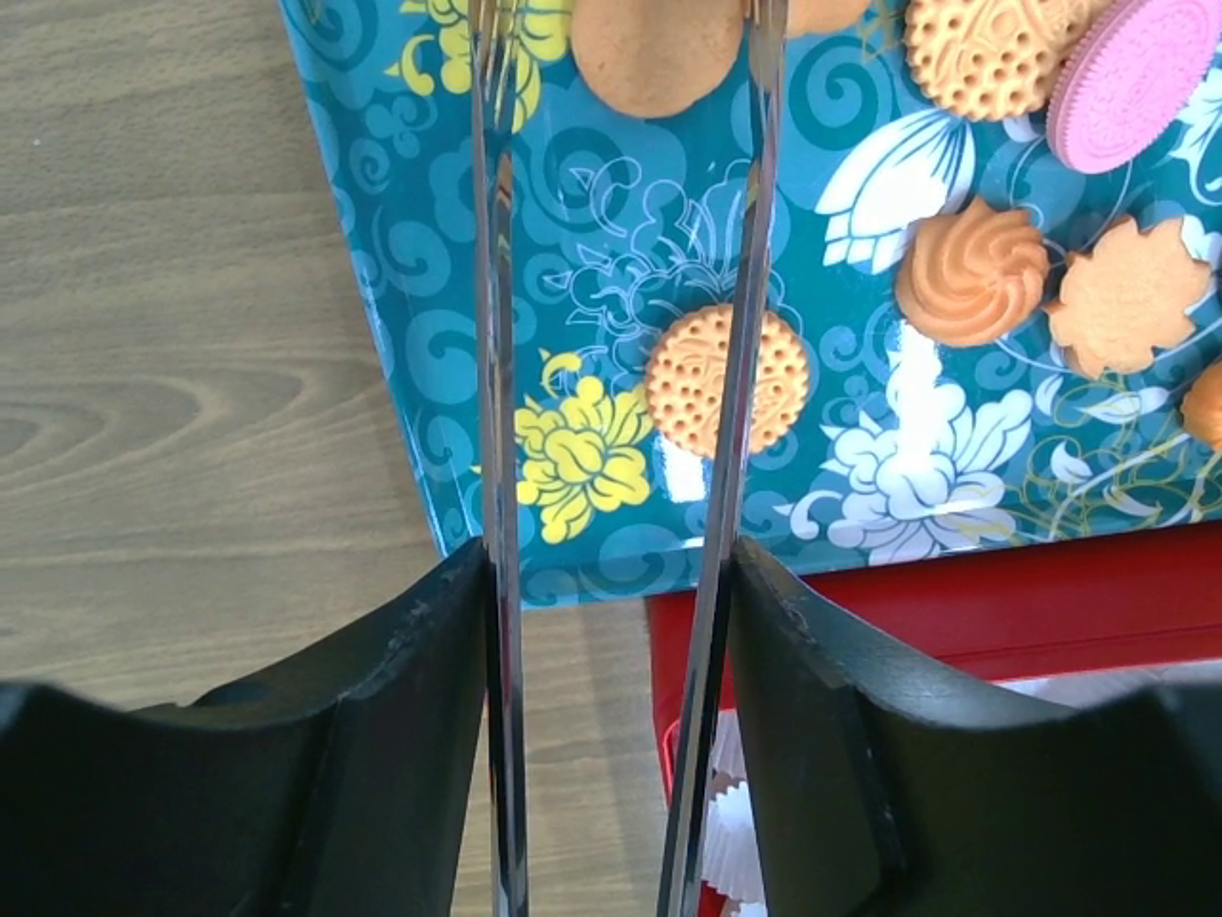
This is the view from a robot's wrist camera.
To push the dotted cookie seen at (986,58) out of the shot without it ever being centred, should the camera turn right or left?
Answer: left
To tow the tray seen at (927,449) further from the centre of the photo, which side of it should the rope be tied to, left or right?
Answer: right
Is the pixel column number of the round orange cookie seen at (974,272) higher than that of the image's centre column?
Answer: yes
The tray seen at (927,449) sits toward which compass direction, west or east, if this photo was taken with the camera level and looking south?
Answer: west
